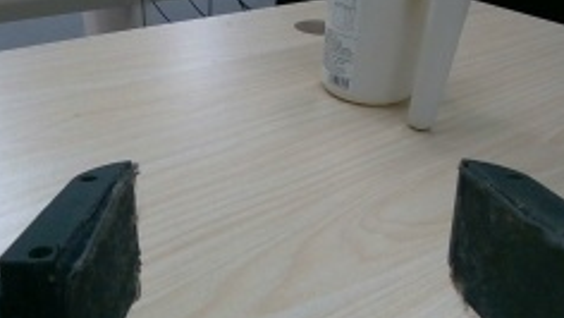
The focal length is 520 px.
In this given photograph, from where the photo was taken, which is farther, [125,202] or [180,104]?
[180,104]

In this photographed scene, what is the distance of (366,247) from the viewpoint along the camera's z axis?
0.803 feet

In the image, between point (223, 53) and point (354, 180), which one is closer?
point (354, 180)

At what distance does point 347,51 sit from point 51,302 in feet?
1.03

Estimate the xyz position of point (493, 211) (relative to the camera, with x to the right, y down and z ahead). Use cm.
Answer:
(3.5, 0.9, 8.9)

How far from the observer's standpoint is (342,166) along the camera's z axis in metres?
0.30

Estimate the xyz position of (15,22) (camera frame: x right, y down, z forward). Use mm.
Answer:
(-823, -421, 1554)

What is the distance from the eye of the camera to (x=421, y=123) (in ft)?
1.12

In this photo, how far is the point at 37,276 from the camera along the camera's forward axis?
64 millimetres

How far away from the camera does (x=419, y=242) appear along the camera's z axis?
251mm

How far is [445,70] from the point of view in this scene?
32.4 cm

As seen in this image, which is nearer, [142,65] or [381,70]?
[381,70]

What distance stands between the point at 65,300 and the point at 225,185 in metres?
0.21

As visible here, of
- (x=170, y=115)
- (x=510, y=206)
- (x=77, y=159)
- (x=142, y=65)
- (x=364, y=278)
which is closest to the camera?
(x=510, y=206)

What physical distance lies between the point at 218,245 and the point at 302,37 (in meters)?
0.31

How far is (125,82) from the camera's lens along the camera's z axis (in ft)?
1.26

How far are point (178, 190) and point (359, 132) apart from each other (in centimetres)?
13.0

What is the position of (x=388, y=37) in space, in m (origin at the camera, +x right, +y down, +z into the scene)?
(0.069, -0.080, 0.343)

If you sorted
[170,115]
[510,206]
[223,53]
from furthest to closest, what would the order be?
[223,53], [170,115], [510,206]

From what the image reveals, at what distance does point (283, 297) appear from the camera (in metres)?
0.21

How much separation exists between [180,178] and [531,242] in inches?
8.84

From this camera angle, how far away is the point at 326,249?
24.1 centimetres

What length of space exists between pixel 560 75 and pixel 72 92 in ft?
1.31
